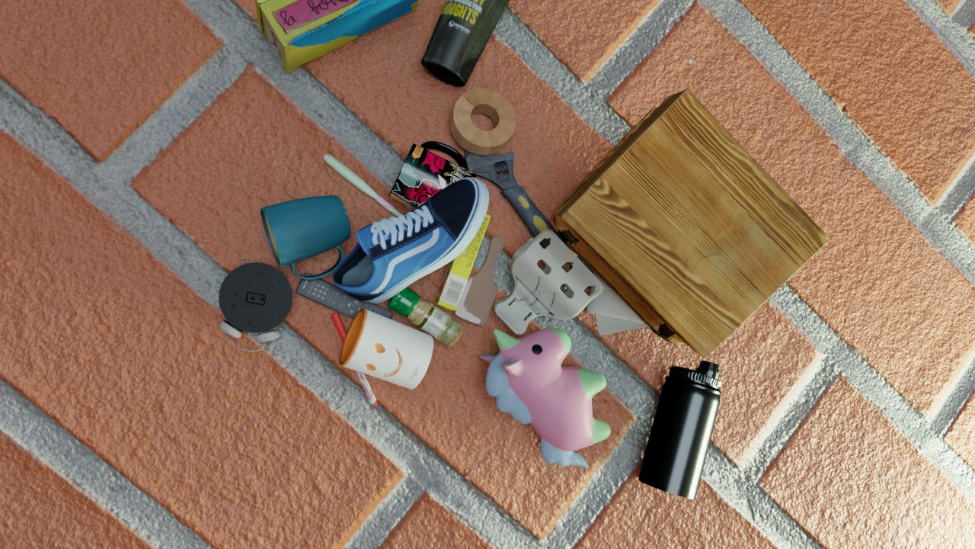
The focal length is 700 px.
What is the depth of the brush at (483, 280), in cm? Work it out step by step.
Edges: (501, 238), (469, 322)
Real size across the line of sight ≈ 13.3 cm
Apparent size = √((501 − 469)² + (322 − 238)²) = 90 px
Depth = focal length × real size ÷ apparent size = 700 × 13.3 ÷ 90 = 103.4 cm
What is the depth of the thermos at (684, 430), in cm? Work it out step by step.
Edges: (702, 360), (668, 493)
Real size across the line of sight ≈ 20.5 cm
Apparent size = √((702 − 668)² + (493 − 360)²) = 137 px
Depth = focal length × real size ÷ apparent size = 700 × 20.5 ÷ 137 = 104.7 cm
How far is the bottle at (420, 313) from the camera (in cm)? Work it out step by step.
Edges: (393, 296), (459, 339)
Real size across the line of sight ≈ 11.1 cm
Apparent size = √((459 − 393)² + (339 − 296)²) = 79 px
Depth = focal length × real size ÷ apparent size = 700 × 11.1 ÷ 79 = 98.4 cm
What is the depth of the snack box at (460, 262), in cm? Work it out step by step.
Edges: (485, 214), (448, 310)
Real size across the line of sight ≈ 14.9 cm
Apparent size = √((485 − 448)² + (310 − 214)²) = 103 px
Depth = focal length × real size ÷ apparent size = 700 × 14.9 ÷ 103 = 101.3 cm
